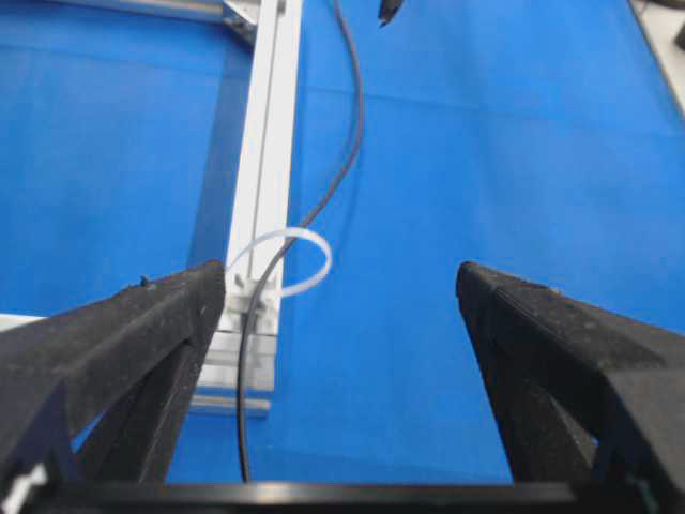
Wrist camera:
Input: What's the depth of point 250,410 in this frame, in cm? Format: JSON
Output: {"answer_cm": 32.6}
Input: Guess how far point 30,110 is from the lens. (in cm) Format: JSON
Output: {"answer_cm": 44.2}
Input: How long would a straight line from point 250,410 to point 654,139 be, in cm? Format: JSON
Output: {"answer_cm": 39.3}
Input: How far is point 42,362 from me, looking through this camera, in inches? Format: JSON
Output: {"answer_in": 3.3}
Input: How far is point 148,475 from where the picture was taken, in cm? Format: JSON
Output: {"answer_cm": 11.6}
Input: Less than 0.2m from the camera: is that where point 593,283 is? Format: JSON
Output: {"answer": false}
